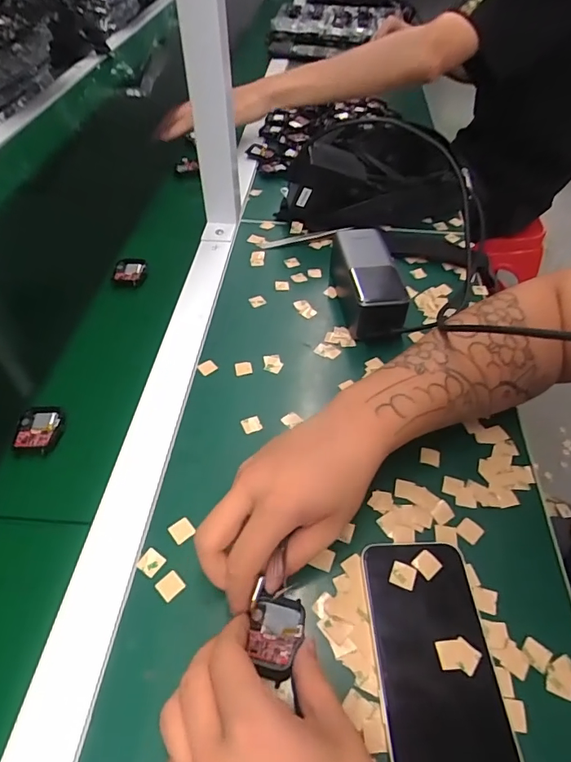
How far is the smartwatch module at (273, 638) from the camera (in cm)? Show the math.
Opposite edges: (283, 594), (276, 685)
True size ≈ 5.7 cm
Apparent size = √((283 − 276)² + (685 − 594)²) = 91 px
Focal length ≈ 460 px
Depth = focal length × true size ÷ apparent size = 460 × 5.7 ÷ 91 = 28.8 cm
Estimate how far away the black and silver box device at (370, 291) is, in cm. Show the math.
Opposite edges: (348, 229), (386, 337)
True size ≈ 12.2 cm
Apparent size = √((386 − 348)² + (337 − 229)²) = 114 px
Depth = focal length × true size ÷ apparent size = 460 × 12.2 ÷ 114 = 49.2 cm
